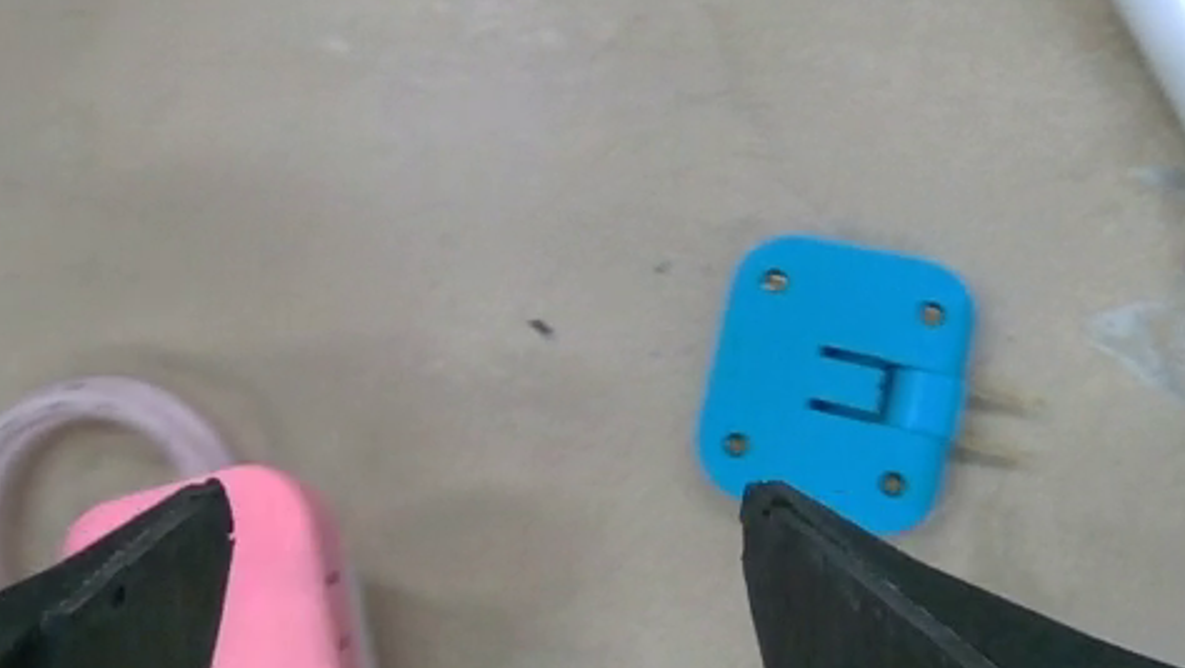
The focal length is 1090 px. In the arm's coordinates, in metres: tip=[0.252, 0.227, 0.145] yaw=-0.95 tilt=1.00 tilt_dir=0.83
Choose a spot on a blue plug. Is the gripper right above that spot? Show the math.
Blue plug: at (838, 379)
Going straight down, the gripper lands at: (652, 488)
Error right in the image: about 0.046 m
Error up in the image: about 0.025 m
Image right, in the arm's axes = (cos(yaw), sin(yaw)) = (cos(-0.95), sin(-0.95)) = (0.582, -0.813)
Image up, in the arm's axes = (-sin(yaw), cos(yaw)) = (0.813, 0.582)
Move = error right * image right + error up * image up = 0.046 * (0.582, -0.813) + 0.025 * (0.813, 0.582) = (0.047, -0.023) m
New position = tip + move = (0.252, 0.227) + (0.047, -0.023) = (0.299, 0.204) m
Length of the move = sqrt(0.047^2 + (-0.023)^2) = 0.052 m
Lined up (within 0.02 m)? 0.052 >= 0.02, so no
